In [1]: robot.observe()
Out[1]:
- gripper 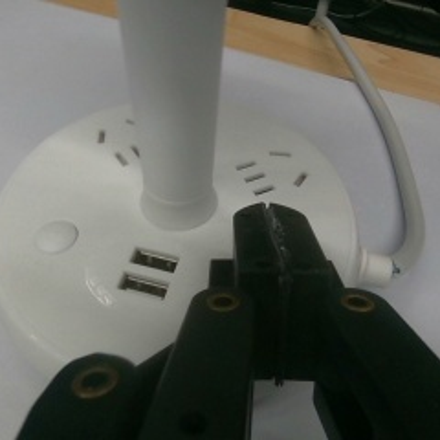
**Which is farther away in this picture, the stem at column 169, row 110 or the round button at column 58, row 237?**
round button

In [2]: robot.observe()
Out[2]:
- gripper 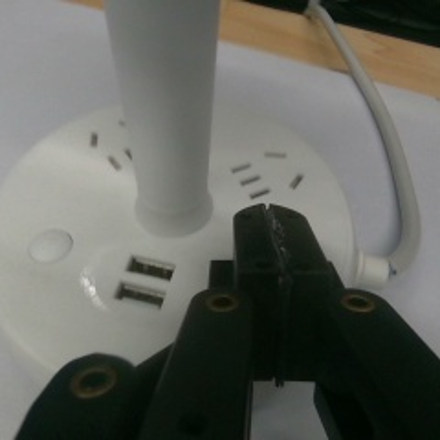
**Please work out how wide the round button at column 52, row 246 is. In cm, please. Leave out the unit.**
1.1

